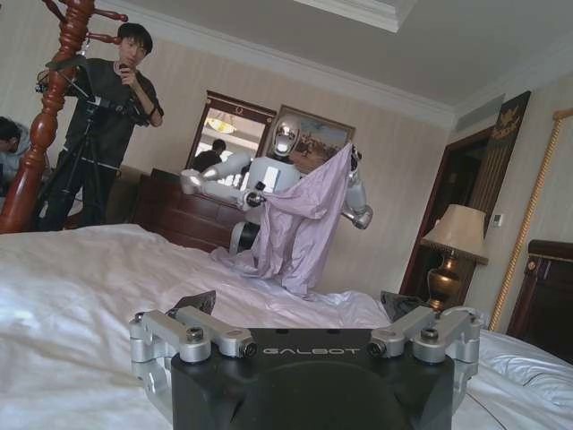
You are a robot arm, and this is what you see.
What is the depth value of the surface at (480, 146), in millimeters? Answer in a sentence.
From the viewpoint of this photo, the surface at (480, 146) is 3086 mm away.

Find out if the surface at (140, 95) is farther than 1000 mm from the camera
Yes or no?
yes

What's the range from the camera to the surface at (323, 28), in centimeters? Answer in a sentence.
The surface at (323, 28) is at a depth of 293.3 cm.

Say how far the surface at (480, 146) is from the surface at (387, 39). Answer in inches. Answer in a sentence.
The surface at (387, 39) lies at a distance from the surface at (480, 146) of about 49.1 in.

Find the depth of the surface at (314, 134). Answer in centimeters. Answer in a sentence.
The range from the camera to the surface at (314, 134) is 365.4 cm.

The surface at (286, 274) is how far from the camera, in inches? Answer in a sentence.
Relative to the camera, the surface at (286, 274) sits at a depth of 57.6 in.

